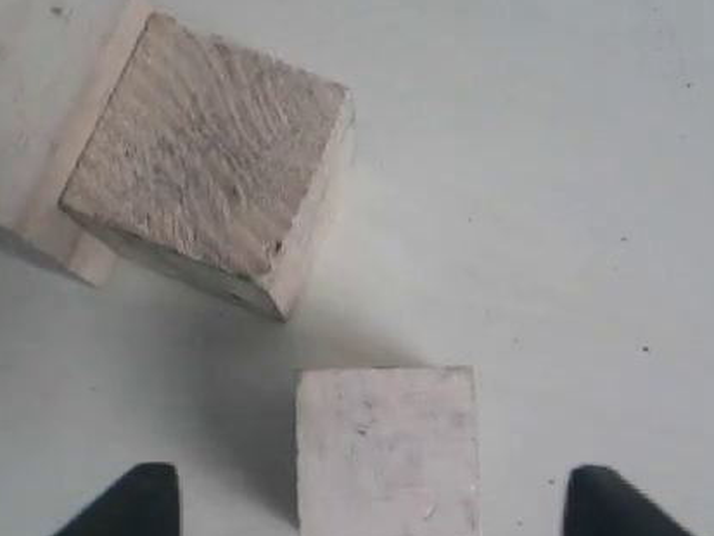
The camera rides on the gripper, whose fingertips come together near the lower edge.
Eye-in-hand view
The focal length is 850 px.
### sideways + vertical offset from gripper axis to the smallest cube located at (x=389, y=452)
0.6 centimetres right, then 2.3 centimetres down

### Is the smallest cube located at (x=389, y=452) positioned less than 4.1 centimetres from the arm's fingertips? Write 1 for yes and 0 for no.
0

